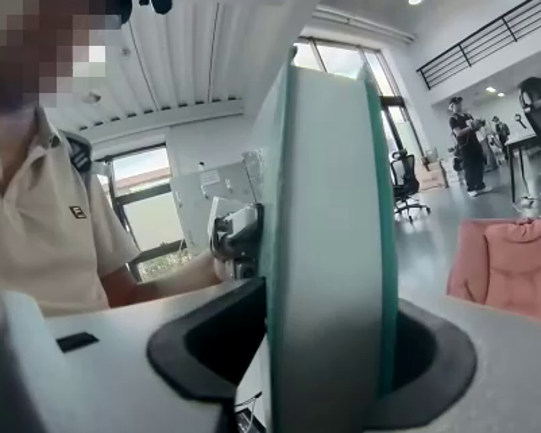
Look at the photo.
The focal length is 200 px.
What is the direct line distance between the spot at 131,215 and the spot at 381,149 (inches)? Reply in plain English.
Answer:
The Euclidean distance from the spot at 131,215 to the spot at 381,149 measures 141.2 in.
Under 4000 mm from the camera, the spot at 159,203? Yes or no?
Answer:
Yes
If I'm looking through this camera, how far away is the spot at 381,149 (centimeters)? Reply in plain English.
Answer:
In this image, the depth of the spot at 381,149 is roughly 7.9 cm.
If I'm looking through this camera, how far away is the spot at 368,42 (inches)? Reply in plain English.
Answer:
In this image, the depth of the spot at 368,42 is roughly 162.2 in.
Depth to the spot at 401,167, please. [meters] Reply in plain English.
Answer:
The distance from the camera to the spot at 401,167 is 3.329 m.
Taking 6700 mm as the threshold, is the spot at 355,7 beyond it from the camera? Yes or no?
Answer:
No
